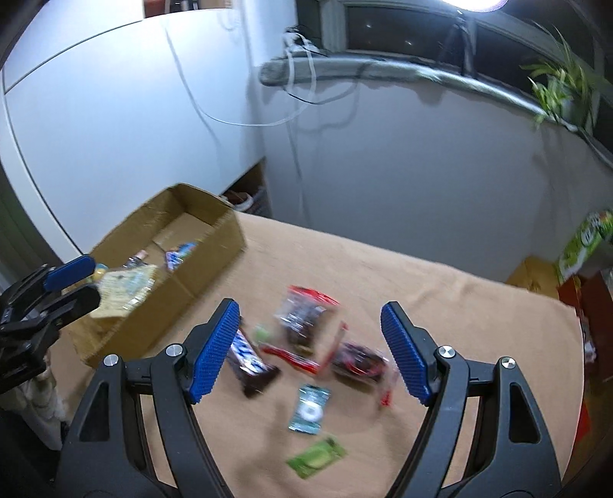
**Question:** Between the spot at (207,284) and the spot at (452,229), what's closest to the camera?
**Answer:** spot at (207,284)

**Question:** what depth is the spot at (324,439) at
Measure in cm.
**Answer:** 14.6

**Question:** Nearer to camera: the spot at (390,91), or the spot at (423,308)?
**Answer:** spot at (423,308)

**Question:** How far does the camera sit from the spot at (187,303)? Measure in cm.
**Answer:** 23.5

**Question:** distance from camera to the spot at (462,72)? Measure in cm.
**Answer:** 36.1

**Question:** What's the distance between the spot at (462,72) and the spot at (324,439)? Measure in cm.
**Answer:** 70.8

